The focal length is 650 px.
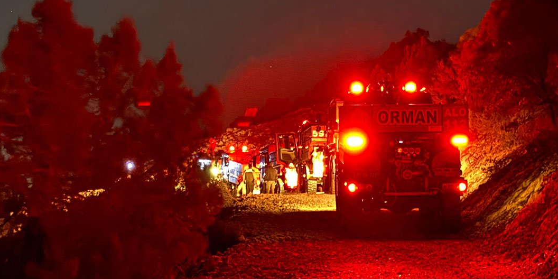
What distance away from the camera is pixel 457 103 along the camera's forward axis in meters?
14.1

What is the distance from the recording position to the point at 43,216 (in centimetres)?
800

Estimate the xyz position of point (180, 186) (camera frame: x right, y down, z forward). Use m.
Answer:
(-1.55, 0.74, 10.25)

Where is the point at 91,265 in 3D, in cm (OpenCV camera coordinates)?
(-218, 147, 760)

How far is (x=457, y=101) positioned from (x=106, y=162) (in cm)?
2119

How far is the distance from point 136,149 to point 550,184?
8228 millimetres

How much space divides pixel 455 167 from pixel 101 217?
812cm

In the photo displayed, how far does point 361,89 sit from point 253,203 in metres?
6.37

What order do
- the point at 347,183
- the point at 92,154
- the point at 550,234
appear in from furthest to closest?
the point at 347,183 > the point at 550,234 > the point at 92,154

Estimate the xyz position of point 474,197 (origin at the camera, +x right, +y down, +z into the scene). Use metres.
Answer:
(5.53, 1.64, 18.20)

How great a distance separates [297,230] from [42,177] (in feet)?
24.5

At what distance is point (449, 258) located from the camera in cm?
1093

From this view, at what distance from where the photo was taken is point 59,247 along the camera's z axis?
7695 millimetres

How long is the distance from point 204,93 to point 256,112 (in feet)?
224

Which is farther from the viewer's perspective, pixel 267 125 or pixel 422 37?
pixel 267 125

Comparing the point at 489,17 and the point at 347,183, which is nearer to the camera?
the point at 347,183

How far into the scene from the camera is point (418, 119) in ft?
45.0

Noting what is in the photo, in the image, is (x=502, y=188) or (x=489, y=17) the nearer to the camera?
(x=502, y=188)

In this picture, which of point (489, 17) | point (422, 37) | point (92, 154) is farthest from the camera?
point (422, 37)

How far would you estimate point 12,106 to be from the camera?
801 centimetres

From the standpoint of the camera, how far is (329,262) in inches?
423

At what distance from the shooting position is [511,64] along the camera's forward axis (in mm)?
21282

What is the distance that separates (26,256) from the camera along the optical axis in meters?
8.18
